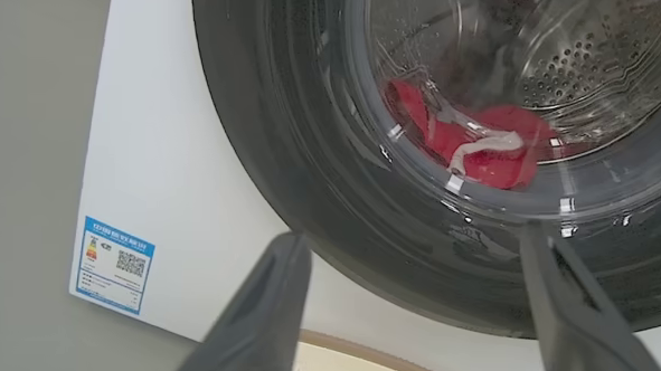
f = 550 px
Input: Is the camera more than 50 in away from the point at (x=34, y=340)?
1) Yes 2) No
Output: 2
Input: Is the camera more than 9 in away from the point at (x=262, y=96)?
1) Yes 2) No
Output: 1
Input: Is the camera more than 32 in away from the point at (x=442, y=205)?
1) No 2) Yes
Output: 1
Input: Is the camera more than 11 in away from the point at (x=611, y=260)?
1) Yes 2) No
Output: 1
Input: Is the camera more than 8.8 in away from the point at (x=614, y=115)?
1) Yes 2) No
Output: 1
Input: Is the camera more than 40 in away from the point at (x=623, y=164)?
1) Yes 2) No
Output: 2
